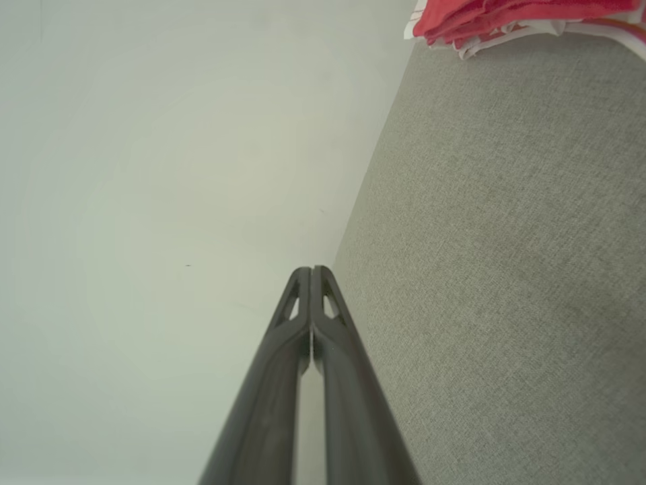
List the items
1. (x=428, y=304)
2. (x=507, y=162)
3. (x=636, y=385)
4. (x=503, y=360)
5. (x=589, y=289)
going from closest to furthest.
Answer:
(x=636, y=385) < (x=589, y=289) < (x=503, y=360) < (x=507, y=162) < (x=428, y=304)

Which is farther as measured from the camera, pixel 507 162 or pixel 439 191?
pixel 439 191

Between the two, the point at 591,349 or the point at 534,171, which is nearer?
the point at 591,349

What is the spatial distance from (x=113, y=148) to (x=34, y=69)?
126mm

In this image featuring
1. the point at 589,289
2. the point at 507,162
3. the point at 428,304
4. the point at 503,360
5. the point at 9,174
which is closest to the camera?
the point at 589,289

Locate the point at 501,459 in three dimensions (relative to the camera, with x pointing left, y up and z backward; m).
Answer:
(-0.095, -0.115, -0.163)

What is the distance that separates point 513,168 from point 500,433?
6.14 inches

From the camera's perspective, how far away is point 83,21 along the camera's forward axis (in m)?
0.41

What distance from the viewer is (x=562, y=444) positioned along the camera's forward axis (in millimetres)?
139

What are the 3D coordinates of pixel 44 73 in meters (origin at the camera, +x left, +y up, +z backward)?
(0.353, 0.214, -0.416)

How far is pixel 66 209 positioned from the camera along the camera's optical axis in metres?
0.47

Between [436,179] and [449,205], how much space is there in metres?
0.04

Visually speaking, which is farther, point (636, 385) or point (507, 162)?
point (507, 162)

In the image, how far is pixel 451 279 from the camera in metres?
0.23

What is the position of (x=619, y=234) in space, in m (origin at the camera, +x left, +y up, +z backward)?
(-0.130, 0.004, -0.140)

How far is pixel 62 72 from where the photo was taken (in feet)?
1.38

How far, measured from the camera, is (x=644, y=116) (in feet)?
0.47

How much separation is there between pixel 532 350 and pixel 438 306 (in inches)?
3.16

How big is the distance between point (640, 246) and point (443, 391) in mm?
136

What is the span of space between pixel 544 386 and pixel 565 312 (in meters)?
0.04

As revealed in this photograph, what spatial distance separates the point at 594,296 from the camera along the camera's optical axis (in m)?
0.14

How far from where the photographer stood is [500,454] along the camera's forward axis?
0.538 feet

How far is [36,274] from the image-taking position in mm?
493
